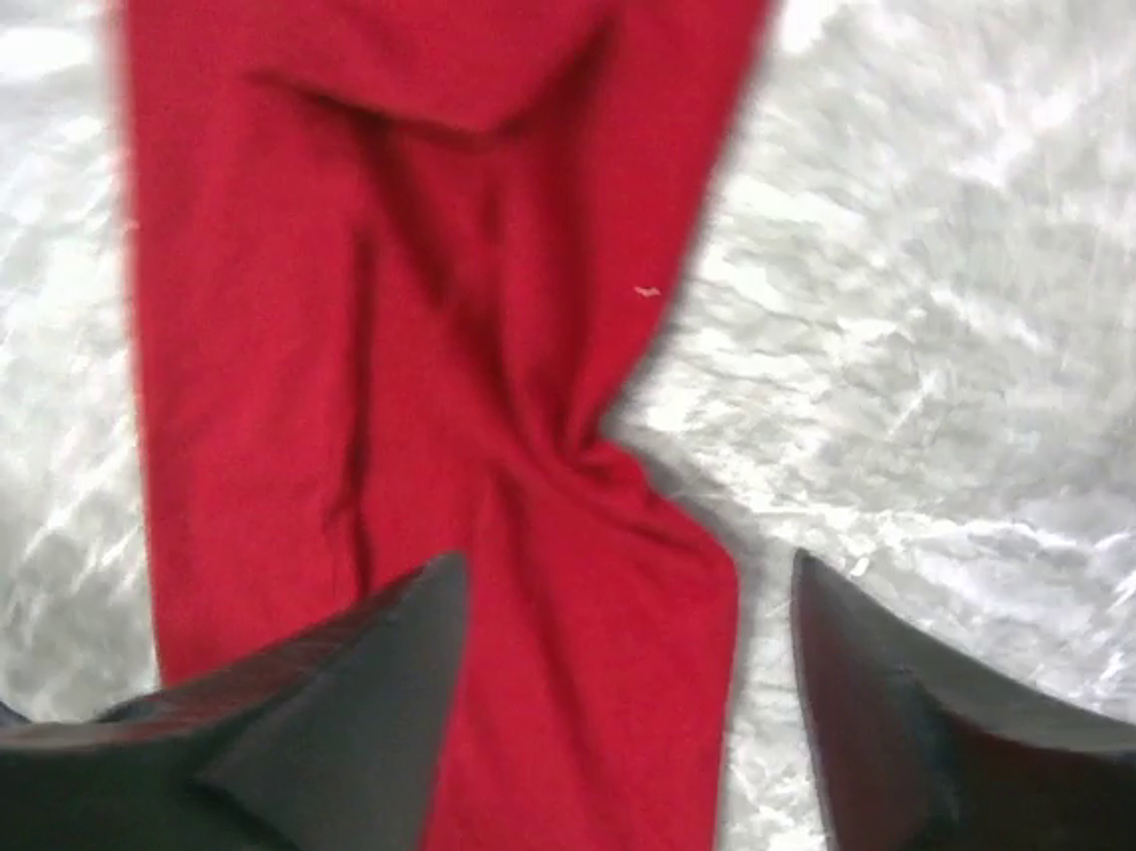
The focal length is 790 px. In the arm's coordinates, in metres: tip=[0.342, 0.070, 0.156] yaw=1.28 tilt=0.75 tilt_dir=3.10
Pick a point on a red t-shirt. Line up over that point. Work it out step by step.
Red t-shirt: pixel (413, 210)
Spot straight below the gripper: (730, 466)
Offset right in the picture ~ -0.118 m
Offset up in the picture ~ 0.093 m
Picture right, in the arm's axes = (cos(yaw), sin(yaw)) = (cos(1.28), sin(1.28)) = (0.287, 0.958)
Picture up, in the arm's axes = (-sin(yaw), cos(yaw)) = (-0.958, 0.287)
Move = offset right * picture right + offset up * picture up = -0.118 * (0.287, 0.958) + 0.093 * (-0.958, 0.287) = (-0.123, -0.086) m
Target = tip + move = (0.342, 0.070) + (-0.123, -0.086) = (0.219, -0.016) m
Length of the move = sqrt((-0.123)**2 + (-0.086)**2) = 0.150 m
Lined up before moving (within 0.02 m)? 0.150 >= 0.02, so no
